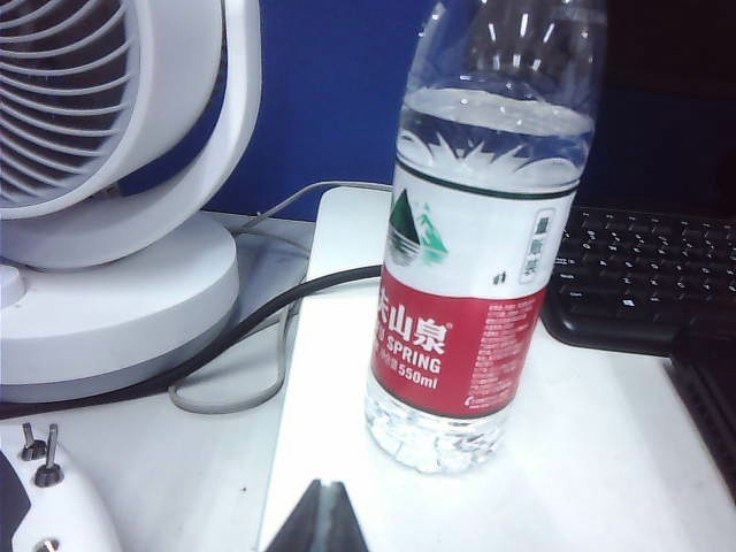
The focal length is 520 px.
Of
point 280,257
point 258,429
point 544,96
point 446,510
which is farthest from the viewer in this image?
point 280,257

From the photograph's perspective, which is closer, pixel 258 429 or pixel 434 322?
pixel 434 322

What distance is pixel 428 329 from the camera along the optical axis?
157 millimetres

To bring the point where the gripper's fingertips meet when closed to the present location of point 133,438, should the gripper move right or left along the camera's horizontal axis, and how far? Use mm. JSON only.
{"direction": "left", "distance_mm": 105}

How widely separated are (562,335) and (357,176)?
0.887ft

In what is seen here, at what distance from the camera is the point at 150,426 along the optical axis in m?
0.25

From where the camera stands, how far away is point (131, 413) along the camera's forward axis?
0.26 m

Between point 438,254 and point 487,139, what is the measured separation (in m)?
0.03

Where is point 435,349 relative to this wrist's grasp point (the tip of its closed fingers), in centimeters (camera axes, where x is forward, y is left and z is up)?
(6.4, -2.7, 1.6)

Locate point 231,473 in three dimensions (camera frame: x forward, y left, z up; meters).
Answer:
(0.234, 0.065, -0.087)

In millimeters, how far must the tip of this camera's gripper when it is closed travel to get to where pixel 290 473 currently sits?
96

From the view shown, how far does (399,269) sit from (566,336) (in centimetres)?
16.2

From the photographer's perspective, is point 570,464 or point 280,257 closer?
point 570,464

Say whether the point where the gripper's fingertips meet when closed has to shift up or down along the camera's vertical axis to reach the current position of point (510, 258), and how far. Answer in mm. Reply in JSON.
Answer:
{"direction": "up", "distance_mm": 43}

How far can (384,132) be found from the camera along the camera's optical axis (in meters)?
0.47

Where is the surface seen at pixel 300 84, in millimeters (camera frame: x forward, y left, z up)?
(444, 65, 164)

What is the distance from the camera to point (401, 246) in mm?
154

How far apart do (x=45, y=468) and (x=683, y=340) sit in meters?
0.29

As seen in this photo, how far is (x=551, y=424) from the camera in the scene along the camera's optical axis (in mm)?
223

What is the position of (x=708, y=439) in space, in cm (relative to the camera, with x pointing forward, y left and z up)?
(23.0, -14.5, -7.1)

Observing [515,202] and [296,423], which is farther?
[296,423]

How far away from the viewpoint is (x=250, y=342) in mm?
313

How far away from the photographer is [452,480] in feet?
0.62

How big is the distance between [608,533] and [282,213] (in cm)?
38.9

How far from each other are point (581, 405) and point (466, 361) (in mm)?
107

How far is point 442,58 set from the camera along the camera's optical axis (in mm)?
133

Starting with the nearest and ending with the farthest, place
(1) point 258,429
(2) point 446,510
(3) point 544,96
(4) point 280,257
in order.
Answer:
(3) point 544,96 < (2) point 446,510 < (1) point 258,429 < (4) point 280,257
